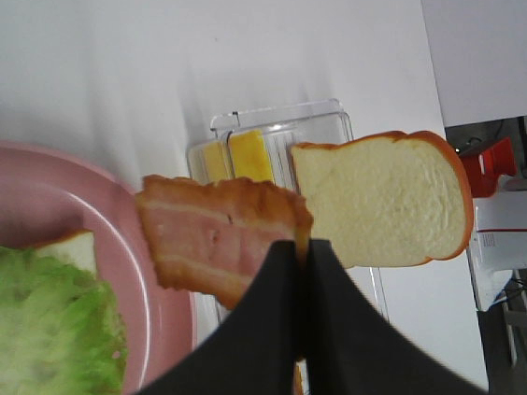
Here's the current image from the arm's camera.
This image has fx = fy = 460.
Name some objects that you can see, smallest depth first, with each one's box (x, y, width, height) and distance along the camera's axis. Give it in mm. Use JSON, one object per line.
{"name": "white bread slice", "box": [34, 230, 63, 46], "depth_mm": 233}
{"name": "pink bowl", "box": [0, 142, 196, 253], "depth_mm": 240}
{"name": "yellow cheese slice", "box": [229, 130, 45, 52], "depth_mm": 270}
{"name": "white bread slice", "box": [292, 132, 181, 136], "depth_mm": 344}
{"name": "clear plastic container", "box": [188, 100, 200, 219], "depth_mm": 383}

